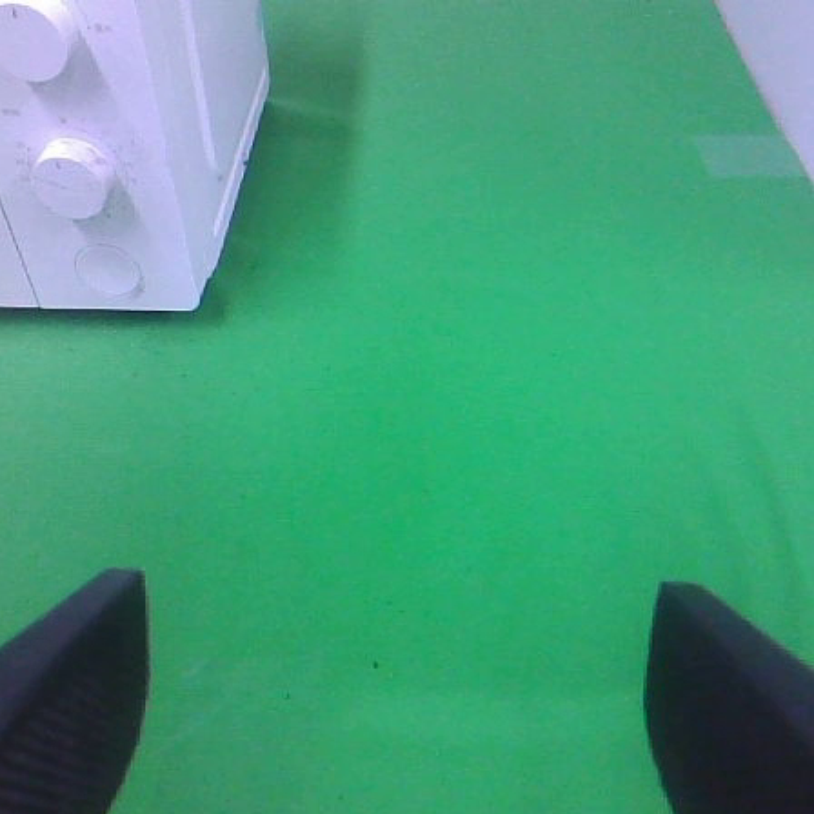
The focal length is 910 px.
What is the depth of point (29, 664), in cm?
9.0
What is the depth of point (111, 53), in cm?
41.6
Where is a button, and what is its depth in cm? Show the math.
Pixel: (106, 268)
Endpoints: (77, 270), (140, 270)
Size in pixels = 140 - 77 = 63 px
True size: about 3.4 cm
Distance from the camera = focal length * true size / size in pixels = 910 * 3.4 / 63 = 49.1 cm
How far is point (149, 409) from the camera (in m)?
0.491
